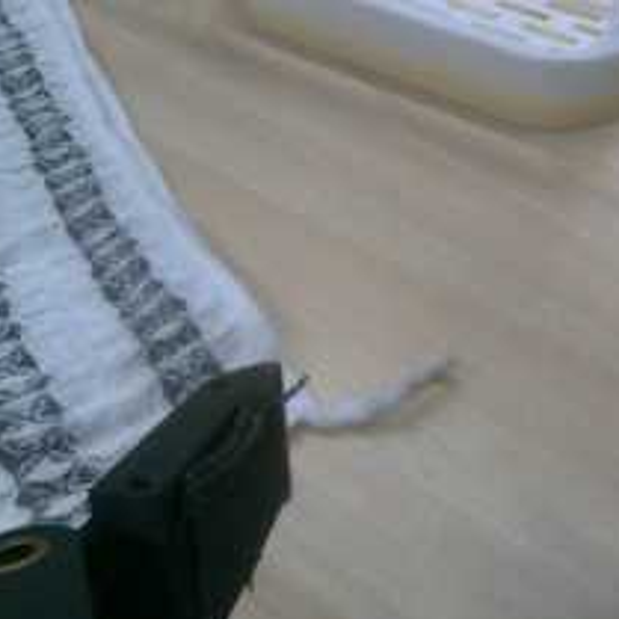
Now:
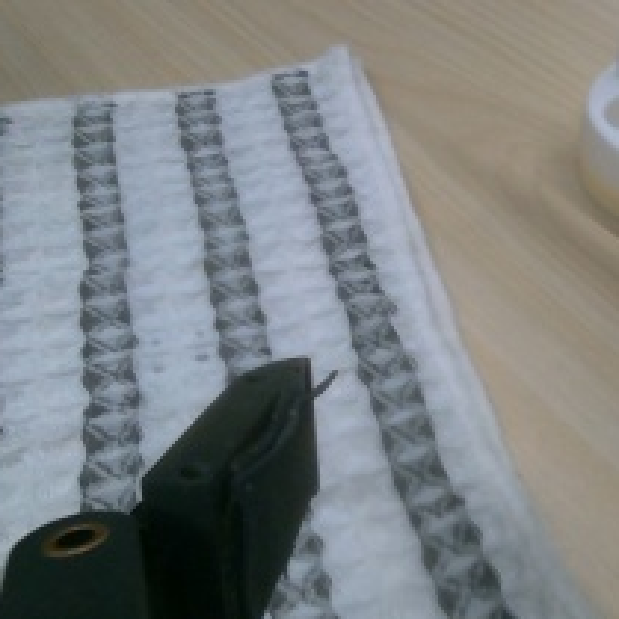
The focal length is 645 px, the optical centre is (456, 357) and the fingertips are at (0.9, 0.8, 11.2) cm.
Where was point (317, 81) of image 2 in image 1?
out of view
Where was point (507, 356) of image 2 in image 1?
[175, 138]
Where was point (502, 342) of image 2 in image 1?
[170, 129]
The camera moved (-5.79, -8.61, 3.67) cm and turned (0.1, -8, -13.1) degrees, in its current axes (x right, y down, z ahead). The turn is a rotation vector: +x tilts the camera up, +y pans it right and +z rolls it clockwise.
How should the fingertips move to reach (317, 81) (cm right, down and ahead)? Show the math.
Match in image 1: out of view, so can't triangulate
Estimated depth ≈ 25.1 cm
Right of the camera ≈ -5.4 cm
Down from the camera ≈ -10.9 cm
Offset = (right, down, depth) − fingertips = (-5.4, -10.9, 25.1) − (0.9, 0.8, 11.2) = (-6.3, -11.7, 13.9) cm
Between the fingers? no
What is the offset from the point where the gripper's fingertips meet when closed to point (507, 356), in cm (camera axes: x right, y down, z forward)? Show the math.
Match in image 1: (175, 138)
Lens distortion: small
Corrected for the turn = (175, 138) rotated by (-0.1, 8, 13.1) degrees = (329, 103)
Disparity in y = 103 − 356 = -253 px
Pixels from centre = 103 − 357 = -254 px
Depth = (focal length × move down − pixels from centre × move ahead) ÷ disparity = (645 × (-8.61) − (-254) × 3.67) ÷ (-253) = (-5553.45 − (-932.18)) ÷ (-253) = -4621.27 ÷ (-253) = 18.3 cm
Right of the camera = (x − centre x) × depth ÷ focal length = (507 − 456) × 18.3 ÷ 645 = 1.4 cm
Down from the camera = (y − centre y) × depth ÷ focal length = (356 − 357) × 18.3 ÷ 645 = 0.0 cm
Offset = (right, down, depth) − fingertips = (1.4, 0.0, 18.3) − (0.9, 0.8, 11.2) = (0.5, -0.8, 7.1) cm
Between the fingers? no
